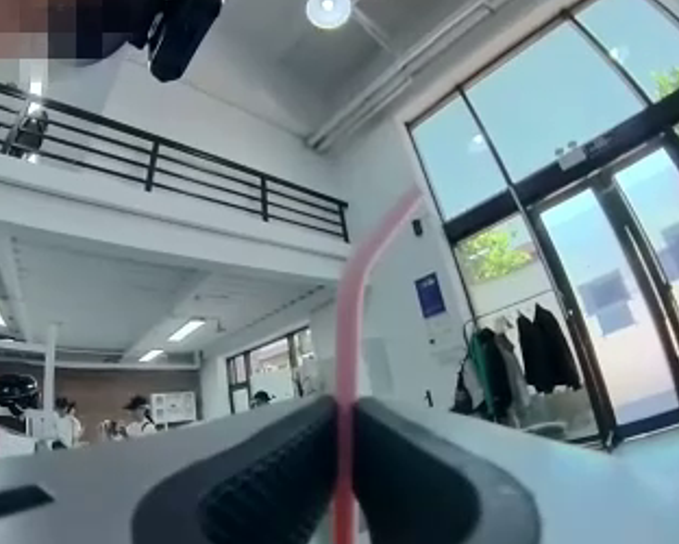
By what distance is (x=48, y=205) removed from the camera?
1927 mm

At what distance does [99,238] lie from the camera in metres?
2.168

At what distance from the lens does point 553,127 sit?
2.941m

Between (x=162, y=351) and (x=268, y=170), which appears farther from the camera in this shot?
(x=162, y=351)

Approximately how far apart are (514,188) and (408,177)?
130.2 centimetres

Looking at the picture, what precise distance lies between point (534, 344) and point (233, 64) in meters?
5.134

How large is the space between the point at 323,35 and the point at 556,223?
13.376 feet

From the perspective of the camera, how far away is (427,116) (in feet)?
13.573

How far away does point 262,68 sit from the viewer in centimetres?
446.4

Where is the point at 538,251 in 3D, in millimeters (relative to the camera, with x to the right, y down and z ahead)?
(1972, -170, 2945)

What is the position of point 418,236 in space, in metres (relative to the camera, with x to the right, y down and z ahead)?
(0.918, -0.406, 3.703)

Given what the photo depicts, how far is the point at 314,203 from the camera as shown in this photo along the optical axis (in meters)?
4.308

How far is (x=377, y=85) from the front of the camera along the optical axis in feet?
12.867

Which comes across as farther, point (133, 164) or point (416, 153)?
point (416, 153)

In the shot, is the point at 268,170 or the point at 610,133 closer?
the point at 610,133

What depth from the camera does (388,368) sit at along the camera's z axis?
148.81 inches

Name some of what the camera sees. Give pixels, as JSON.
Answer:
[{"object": "straw", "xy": [353, 327]}]

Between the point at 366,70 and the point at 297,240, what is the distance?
10.237 feet
